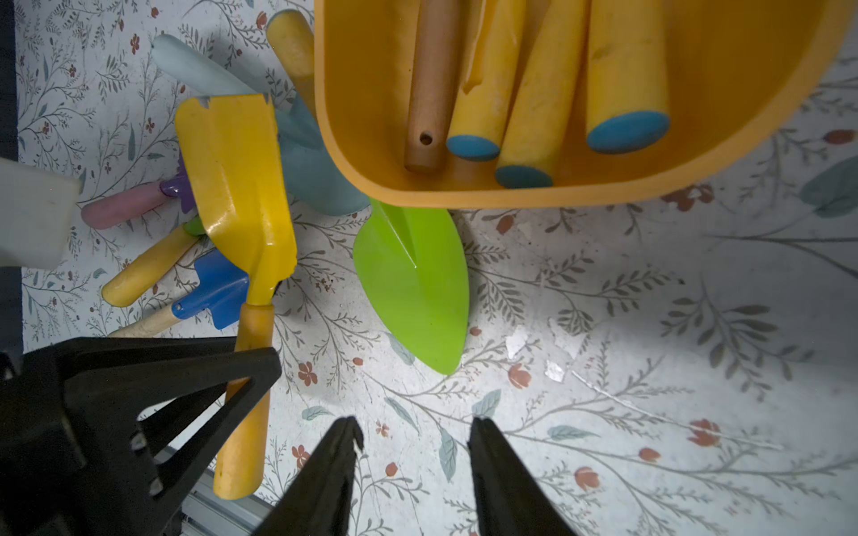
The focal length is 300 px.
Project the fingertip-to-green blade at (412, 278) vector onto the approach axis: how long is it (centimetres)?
10.3

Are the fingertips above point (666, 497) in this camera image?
yes

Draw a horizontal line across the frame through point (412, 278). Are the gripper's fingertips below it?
yes

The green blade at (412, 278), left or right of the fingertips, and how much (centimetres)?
0.3 left

